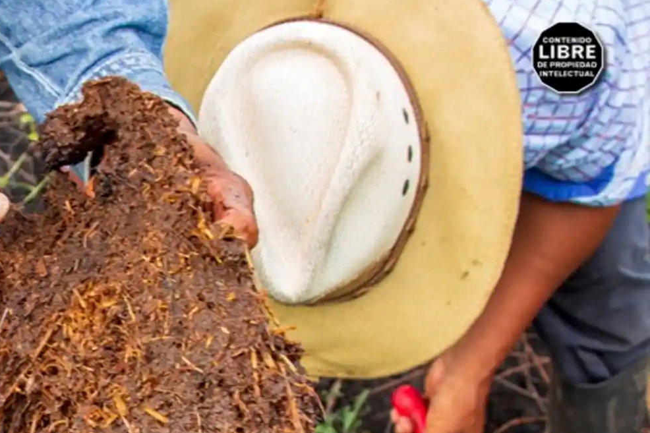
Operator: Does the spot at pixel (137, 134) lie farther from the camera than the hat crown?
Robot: No
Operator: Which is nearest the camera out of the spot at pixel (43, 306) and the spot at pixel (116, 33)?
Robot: The closer one is the spot at pixel (43, 306).
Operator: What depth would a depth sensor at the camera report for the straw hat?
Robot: Close to 39.3 inches.
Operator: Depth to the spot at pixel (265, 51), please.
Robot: Maybe 40.4 inches.
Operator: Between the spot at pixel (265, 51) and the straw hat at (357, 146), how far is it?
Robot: The distance is about 3.9 inches.
